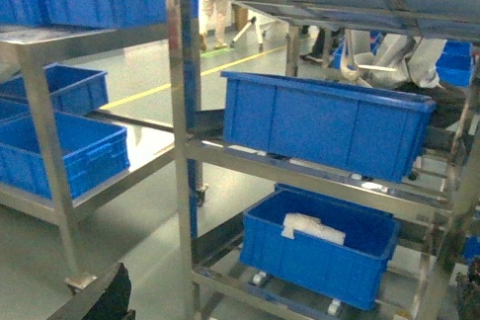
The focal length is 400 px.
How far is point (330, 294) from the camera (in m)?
1.150
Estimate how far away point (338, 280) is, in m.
1.128
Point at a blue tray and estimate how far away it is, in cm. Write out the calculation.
Pixel: (346, 273)
Endpoints: (245, 214), (386, 266)
Span in pixels = √((386 - 245)² + (266 - 214)²) = 150 px
Real span ≈ 42.7 cm
Distance = focal length · real span / span in pixels = 400 · 42.7 / 150 = 113.9 cm
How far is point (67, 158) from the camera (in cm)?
125.3
